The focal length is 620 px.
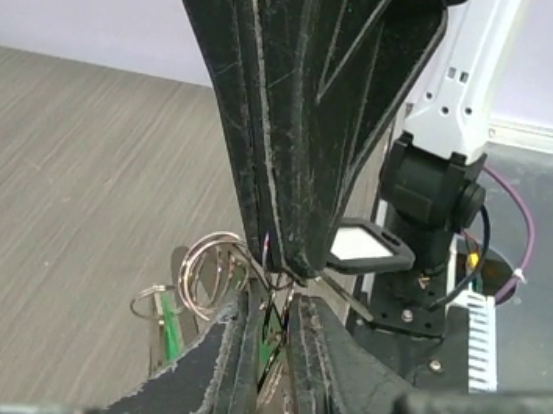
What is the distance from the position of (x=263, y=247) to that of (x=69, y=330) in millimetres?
444

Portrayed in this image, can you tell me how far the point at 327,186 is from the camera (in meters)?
0.134

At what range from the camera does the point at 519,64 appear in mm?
772

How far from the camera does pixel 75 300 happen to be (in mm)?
553

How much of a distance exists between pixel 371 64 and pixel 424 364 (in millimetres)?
418

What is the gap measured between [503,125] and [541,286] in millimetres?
281

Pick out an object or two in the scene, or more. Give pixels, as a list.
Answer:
- green key [169, 317]
- keyring [208, 275]

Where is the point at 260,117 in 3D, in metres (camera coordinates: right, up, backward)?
(-0.003, 0.018, -0.123)

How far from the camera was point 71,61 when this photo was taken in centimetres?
88.8

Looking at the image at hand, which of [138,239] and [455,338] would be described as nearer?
[455,338]

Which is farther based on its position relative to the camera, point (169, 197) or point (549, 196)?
point (549, 196)

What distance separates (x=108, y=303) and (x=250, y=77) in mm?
468

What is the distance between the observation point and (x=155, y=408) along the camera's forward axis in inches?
2.97

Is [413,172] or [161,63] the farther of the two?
[161,63]

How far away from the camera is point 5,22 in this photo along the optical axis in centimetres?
91.7

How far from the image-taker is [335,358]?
0.095 metres

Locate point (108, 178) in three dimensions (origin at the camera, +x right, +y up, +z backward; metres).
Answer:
(-0.187, 0.031, -0.691)

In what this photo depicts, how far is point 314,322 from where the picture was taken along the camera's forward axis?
0.373 ft
